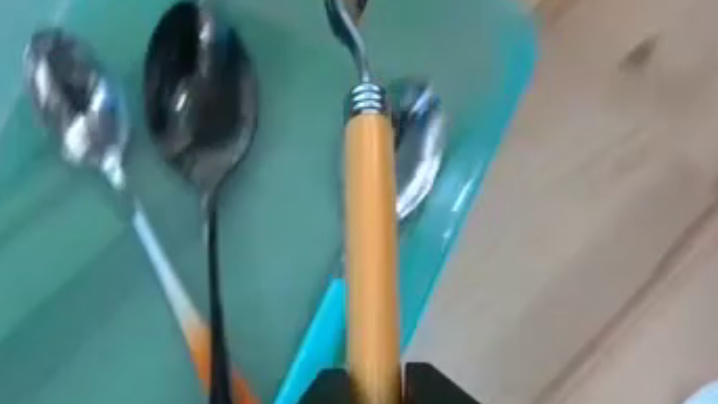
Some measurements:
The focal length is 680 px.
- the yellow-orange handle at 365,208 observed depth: 10.7 cm.
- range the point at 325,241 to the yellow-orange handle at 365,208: 17.0 cm.
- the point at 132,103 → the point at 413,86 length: 11.4 cm.
